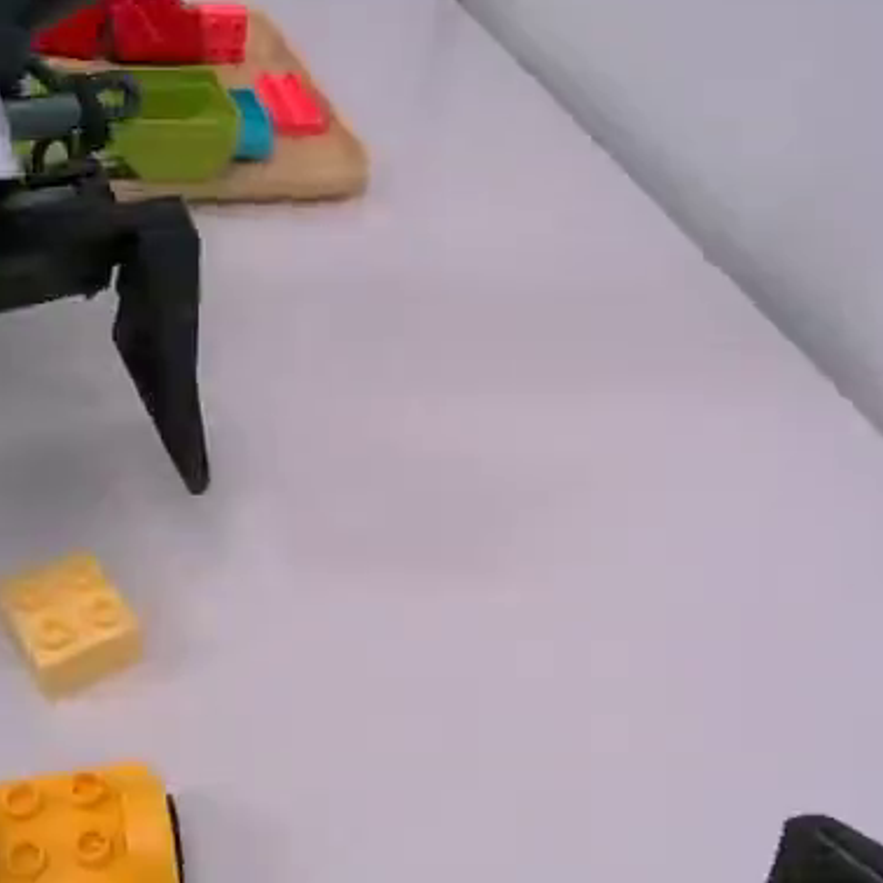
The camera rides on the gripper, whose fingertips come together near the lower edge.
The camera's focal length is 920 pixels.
Q: how far in front of the tool tip is the studded yellow block at column 66, row 615, along the approach
Report lengths in cm. A rough figure will do.
A: approx. 17 cm
Q: From the jaws, how far left or right is the studded yellow block at column 66, row 615, in cm? A rough figure will do.
A: 8 cm left
